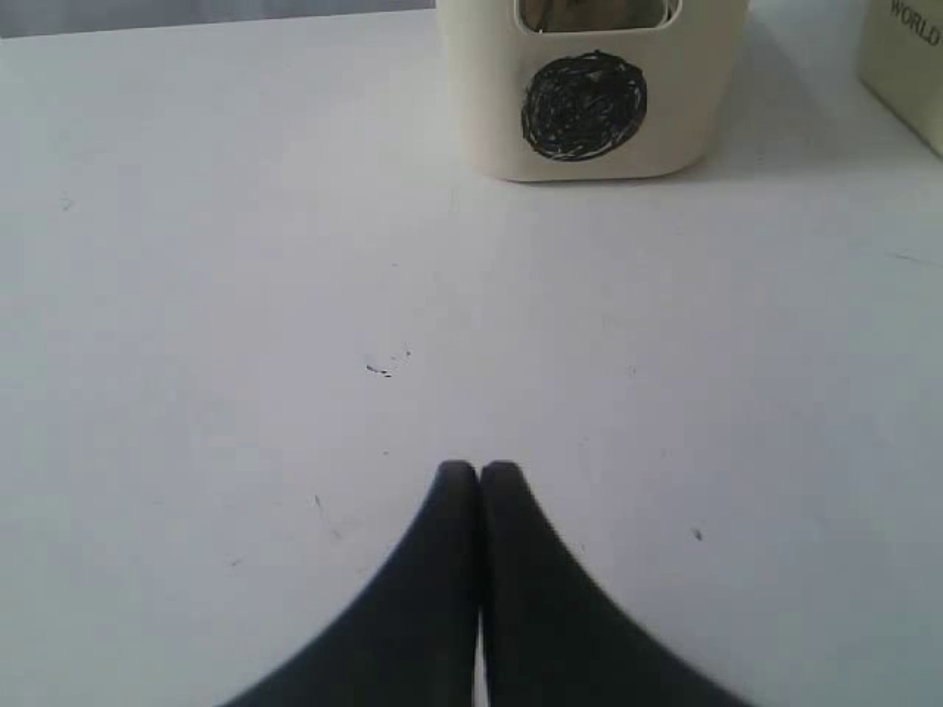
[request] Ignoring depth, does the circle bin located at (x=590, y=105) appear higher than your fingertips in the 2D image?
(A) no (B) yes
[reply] B
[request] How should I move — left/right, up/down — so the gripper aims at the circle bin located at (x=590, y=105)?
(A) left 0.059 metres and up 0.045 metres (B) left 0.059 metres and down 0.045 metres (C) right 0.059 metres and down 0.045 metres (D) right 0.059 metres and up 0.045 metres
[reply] D
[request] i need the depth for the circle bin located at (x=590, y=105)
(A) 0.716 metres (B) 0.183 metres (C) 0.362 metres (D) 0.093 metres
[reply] C
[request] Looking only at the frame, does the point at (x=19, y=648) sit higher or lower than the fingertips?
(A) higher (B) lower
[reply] B
